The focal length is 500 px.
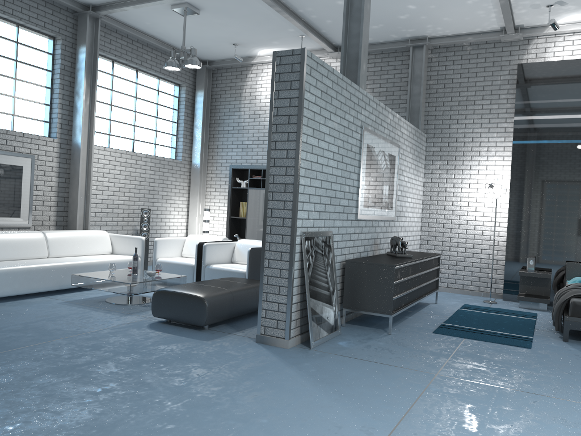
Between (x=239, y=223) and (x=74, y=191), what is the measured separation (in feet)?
10.0

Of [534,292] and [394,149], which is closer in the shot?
[394,149]

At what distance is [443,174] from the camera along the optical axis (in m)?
8.02

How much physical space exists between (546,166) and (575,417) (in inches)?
197

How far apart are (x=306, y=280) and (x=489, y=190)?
4.05 metres

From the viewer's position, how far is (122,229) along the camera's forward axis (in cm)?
859

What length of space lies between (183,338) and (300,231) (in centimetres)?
136

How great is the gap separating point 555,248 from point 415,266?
2.74 meters

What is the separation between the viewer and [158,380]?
3.27m

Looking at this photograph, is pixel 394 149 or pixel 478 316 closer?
pixel 478 316

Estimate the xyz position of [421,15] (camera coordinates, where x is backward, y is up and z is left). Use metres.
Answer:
(-7.09, 2.85, -1.85)

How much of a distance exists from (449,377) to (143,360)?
88.0 inches

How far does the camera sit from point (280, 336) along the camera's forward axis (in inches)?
167

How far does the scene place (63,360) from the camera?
11.7ft

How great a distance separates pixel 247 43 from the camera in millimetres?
8758

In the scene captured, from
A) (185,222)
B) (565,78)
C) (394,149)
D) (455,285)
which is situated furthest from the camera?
(185,222)

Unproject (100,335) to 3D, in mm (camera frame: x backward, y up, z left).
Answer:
(-4282, -997, 1615)

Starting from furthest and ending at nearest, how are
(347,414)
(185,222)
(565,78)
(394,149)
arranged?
(185,222) > (565,78) > (394,149) > (347,414)

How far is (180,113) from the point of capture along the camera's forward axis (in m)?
9.88

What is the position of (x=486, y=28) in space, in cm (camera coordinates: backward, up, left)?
(-744, 280, -290)

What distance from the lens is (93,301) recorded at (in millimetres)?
5664

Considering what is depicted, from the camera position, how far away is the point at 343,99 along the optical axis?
4.96 m
